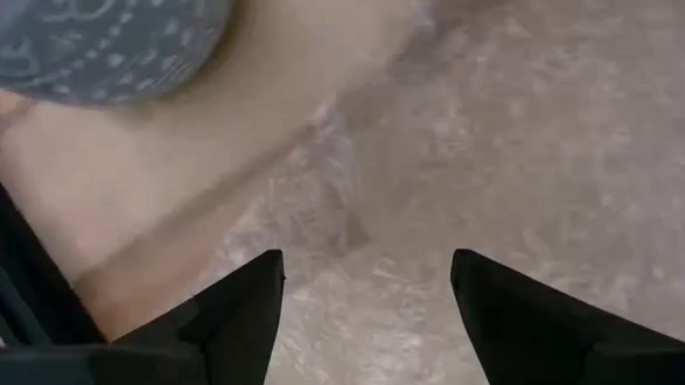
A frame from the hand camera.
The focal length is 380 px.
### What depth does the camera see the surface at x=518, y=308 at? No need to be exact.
I'd say 7 cm.

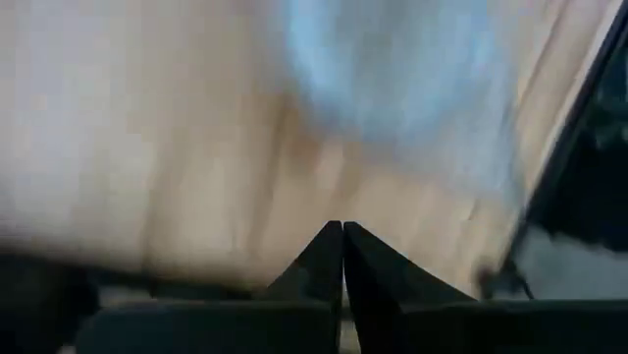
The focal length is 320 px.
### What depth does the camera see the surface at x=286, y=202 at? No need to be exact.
I'd say 26 cm.

